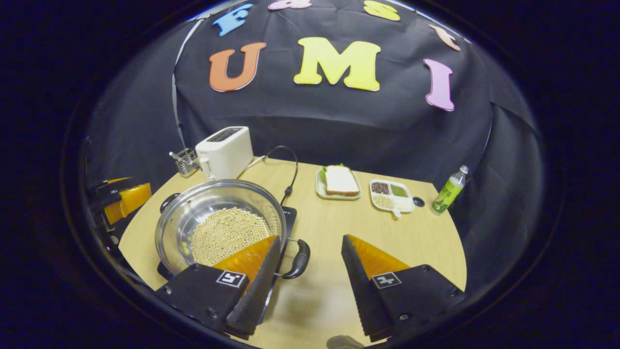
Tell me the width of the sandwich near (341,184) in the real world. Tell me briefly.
The sandwich near (341,184): about 10.2 cm.
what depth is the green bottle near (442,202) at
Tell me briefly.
I'd say 37.4 cm.
